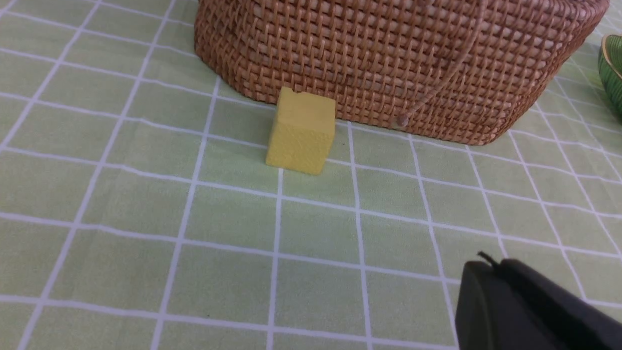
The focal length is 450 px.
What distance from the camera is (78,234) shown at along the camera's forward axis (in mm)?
207

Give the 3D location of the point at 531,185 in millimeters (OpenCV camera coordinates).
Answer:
(171, 8, 350)

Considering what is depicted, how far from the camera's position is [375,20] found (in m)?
0.263

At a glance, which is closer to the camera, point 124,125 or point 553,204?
point 124,125

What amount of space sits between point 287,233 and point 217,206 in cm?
4.0

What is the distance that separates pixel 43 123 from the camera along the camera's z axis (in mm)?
244

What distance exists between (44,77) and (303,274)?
19.0cm

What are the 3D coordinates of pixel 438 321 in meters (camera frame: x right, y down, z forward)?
(0.066, 0.076, 0.234)

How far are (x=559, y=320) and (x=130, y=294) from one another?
166 millimetres

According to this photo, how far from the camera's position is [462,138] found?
0.338m

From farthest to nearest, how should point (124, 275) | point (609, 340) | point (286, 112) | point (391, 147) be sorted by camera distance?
point (391, 147)
point (286, 112)
point (124, 275)
point (609, 340)

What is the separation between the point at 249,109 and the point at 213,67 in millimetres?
43

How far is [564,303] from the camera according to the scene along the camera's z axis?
0.093m

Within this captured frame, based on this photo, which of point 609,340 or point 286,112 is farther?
point 286,112

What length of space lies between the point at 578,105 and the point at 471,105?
0.241 metres

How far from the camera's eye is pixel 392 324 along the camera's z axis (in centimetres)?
22.4

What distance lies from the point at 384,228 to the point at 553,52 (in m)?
0.151

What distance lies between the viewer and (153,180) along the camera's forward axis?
24.1 cm

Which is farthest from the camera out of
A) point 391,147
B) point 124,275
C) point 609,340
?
point 391,147

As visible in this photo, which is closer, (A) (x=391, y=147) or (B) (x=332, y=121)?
(B) (x=332, y=121)

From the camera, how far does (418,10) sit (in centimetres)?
25.9

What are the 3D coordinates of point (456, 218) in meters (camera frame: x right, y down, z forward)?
(0.095, 0.029, 0.295)

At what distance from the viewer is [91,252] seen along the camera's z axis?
20.2cm
